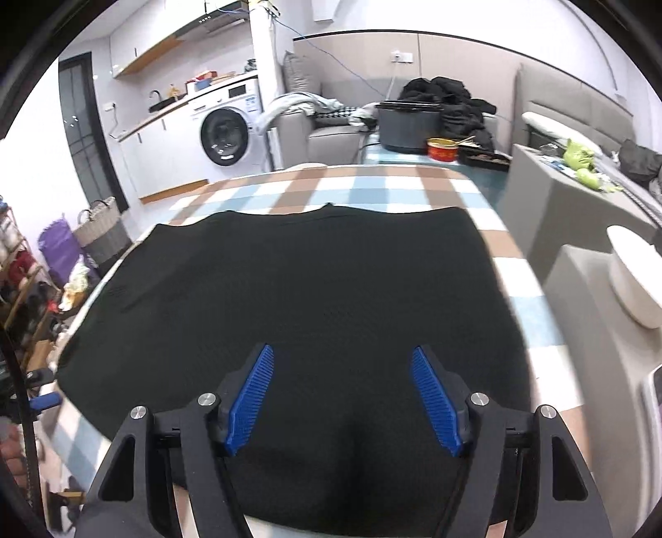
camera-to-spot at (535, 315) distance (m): 0.21
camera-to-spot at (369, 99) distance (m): 2.12
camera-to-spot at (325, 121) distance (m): 1.71
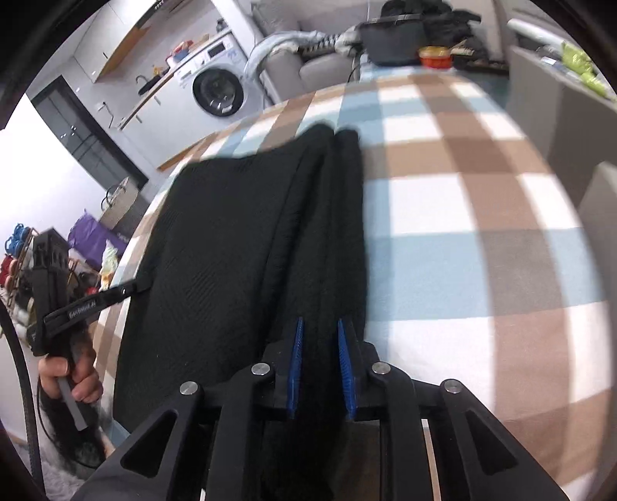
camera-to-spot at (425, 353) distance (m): 0.13
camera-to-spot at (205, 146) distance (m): 0.56
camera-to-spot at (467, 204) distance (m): 0.17
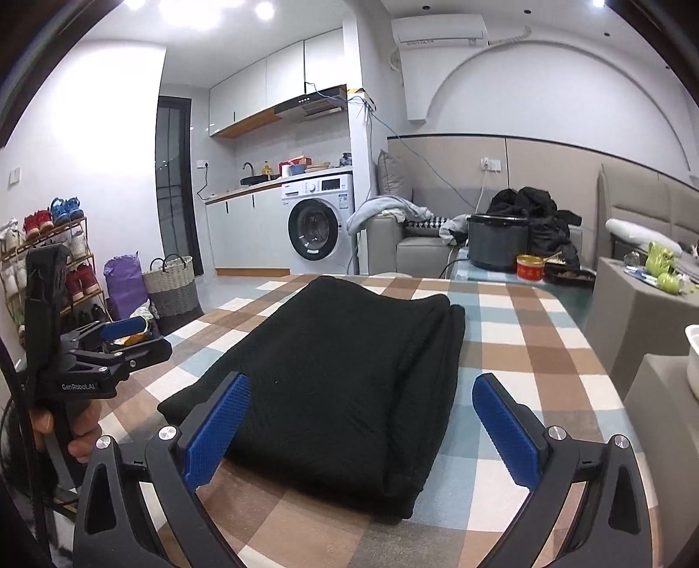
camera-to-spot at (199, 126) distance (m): 2.67
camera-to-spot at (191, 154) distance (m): 2.69
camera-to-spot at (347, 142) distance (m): 2.85
